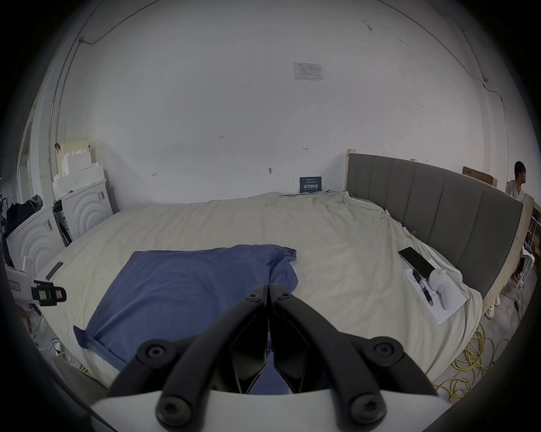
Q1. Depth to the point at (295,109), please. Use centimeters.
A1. ~100 centimeters.

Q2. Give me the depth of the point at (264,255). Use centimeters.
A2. ~44 centimeters.

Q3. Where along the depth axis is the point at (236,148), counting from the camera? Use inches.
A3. ~43 inches.

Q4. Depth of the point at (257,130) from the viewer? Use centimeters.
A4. ~105 centimeters.

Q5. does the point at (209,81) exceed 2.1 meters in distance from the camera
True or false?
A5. False.

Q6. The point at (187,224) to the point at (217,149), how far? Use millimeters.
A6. ~636 millimeters.

